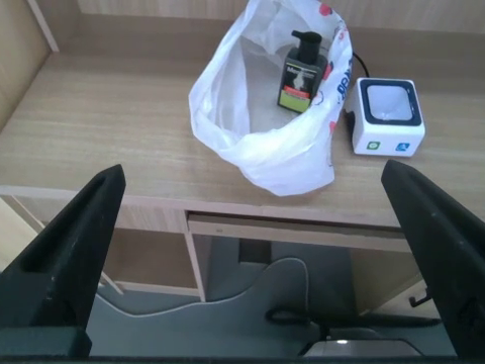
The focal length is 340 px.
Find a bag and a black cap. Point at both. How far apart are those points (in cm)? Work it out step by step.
Bag: pixel (272, 140), depth ≈ 42.0 cm
Black cap: pixel (309, 38), depth ≈ 48.3 cm
Gap in the image plane ≈ 16.9 cm
Depth gap = 48.3 − 42.0 = 6.3 cm
Distance = √(gap in the image plane² + depth gap²) = √(16.9² + 6.3²) = 18.0 cm
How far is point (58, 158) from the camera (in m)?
0.526
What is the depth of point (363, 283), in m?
1.037
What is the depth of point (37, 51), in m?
0.648
